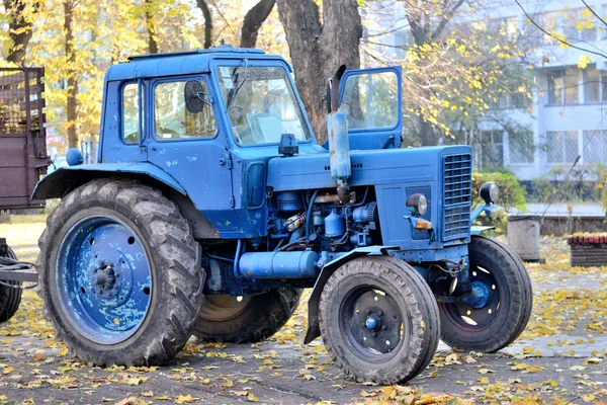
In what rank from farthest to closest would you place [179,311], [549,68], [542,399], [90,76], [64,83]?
1. [549,68]
2. [64,83]
3. [90,76]
4. [179,311]
5. [542,399]

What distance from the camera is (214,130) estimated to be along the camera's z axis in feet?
28.5

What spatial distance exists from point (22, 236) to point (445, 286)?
2118cm

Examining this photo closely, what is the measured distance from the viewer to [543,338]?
31.9 ft

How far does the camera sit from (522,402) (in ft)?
22.0

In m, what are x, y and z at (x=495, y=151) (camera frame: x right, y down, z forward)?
(8.15, -2.17, 43.16)

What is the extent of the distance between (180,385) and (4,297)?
447 cm

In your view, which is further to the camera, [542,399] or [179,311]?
[179,311]

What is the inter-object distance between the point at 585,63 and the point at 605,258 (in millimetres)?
4448

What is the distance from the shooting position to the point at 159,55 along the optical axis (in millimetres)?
9141

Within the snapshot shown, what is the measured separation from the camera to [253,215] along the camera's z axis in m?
8.69

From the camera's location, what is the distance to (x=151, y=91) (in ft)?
29.5

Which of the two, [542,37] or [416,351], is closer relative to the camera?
[416,351]

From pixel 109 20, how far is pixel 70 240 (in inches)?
660

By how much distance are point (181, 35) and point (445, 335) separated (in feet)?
56.2

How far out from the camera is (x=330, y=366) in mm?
8547

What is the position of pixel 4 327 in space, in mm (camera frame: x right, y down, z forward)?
(-3337, 1395, 11336)

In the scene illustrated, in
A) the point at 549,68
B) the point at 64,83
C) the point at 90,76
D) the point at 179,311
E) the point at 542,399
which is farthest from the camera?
the point at 549,68

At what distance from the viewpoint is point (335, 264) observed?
807 cm

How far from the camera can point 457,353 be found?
29.4ft

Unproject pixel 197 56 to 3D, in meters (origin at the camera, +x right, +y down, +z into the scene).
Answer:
(-0.92, -1.28, 8.86)

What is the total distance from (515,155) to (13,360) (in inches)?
1528
